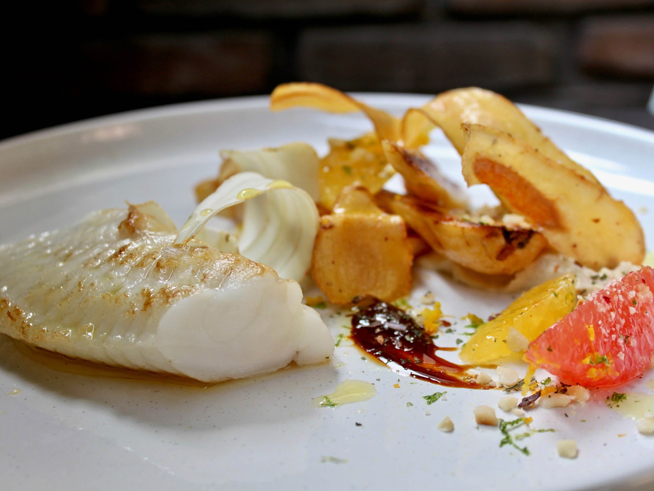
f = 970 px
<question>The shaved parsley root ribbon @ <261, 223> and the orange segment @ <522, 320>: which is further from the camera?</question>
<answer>The shaved parsley root ribbon.</answer>
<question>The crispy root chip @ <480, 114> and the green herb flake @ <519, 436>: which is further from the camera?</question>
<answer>The crispy root chip.</answer>
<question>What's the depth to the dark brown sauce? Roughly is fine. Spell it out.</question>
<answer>Twenty-seven centimetres.</answer>
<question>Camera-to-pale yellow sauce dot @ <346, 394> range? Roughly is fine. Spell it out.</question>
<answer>Twenty-four centimetres.</answer>
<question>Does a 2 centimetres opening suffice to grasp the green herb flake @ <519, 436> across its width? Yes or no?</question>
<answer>Yes.</answer>
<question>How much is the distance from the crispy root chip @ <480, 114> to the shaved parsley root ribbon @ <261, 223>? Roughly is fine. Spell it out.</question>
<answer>Eight centimetres.</answer>
